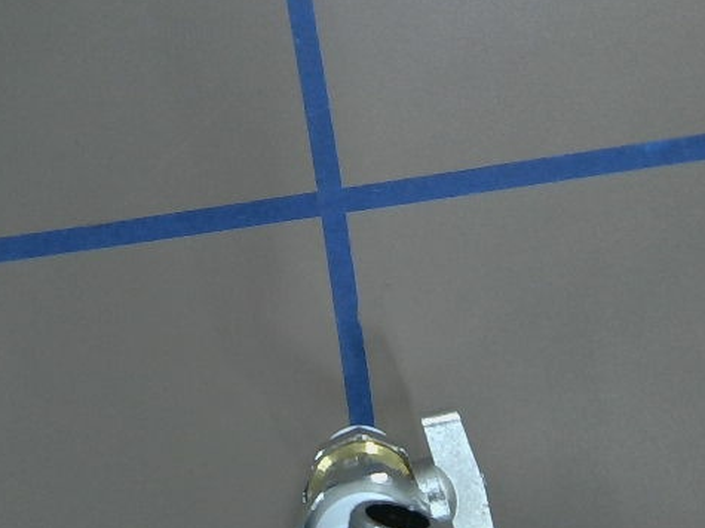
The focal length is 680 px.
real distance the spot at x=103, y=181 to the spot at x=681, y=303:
0.23m
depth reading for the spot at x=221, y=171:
0.27m
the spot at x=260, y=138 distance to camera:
0.27m
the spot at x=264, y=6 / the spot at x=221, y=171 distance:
0.07m
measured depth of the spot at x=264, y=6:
0.27m
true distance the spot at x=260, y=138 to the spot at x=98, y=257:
0.08m
